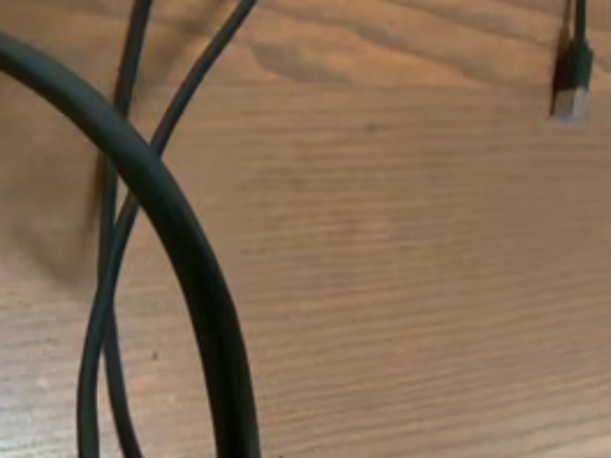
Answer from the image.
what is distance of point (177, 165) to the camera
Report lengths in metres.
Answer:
I'd estimate 0.243 m.
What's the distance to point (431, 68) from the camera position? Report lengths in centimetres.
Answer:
The camera is 29.9 cm from point (431, 68).
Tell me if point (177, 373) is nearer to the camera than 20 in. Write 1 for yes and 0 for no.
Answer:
1
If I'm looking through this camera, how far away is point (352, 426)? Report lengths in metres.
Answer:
About 0.282 m from the camera.
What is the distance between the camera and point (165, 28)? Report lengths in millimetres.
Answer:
240 mm or so.
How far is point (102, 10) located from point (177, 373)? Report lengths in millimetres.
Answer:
I'd say 118 mm.
